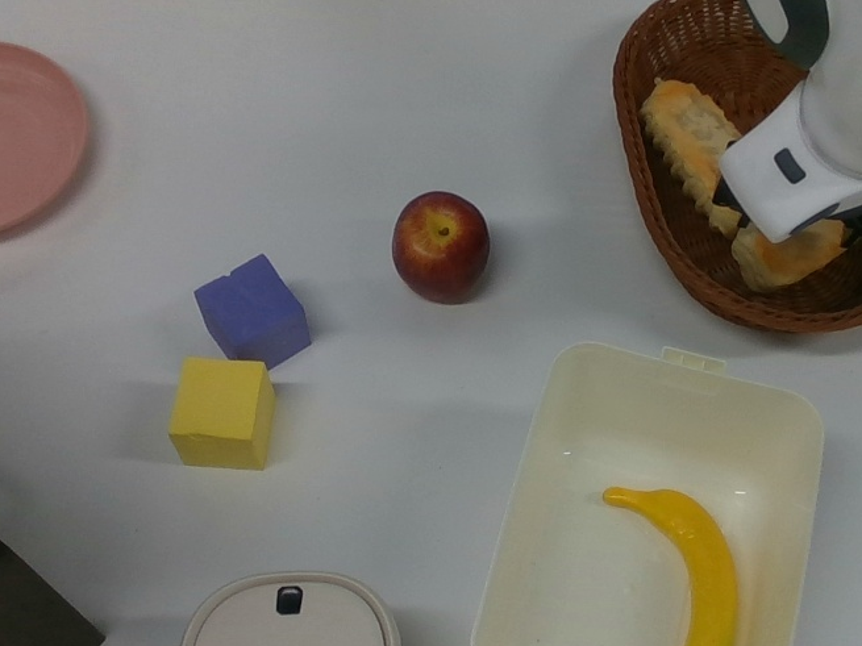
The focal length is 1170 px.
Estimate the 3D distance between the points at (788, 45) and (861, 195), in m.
0.107
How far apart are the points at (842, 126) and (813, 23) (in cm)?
6.2
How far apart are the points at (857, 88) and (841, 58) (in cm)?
1.8
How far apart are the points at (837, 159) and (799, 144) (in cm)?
2.6
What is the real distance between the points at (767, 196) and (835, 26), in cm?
11.9
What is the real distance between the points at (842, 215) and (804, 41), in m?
0.167
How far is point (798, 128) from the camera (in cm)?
69.3
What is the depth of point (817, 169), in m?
0.690
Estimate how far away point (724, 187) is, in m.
0.834
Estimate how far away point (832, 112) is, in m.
0.648
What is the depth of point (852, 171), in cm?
68.1
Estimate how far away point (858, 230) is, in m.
0.855
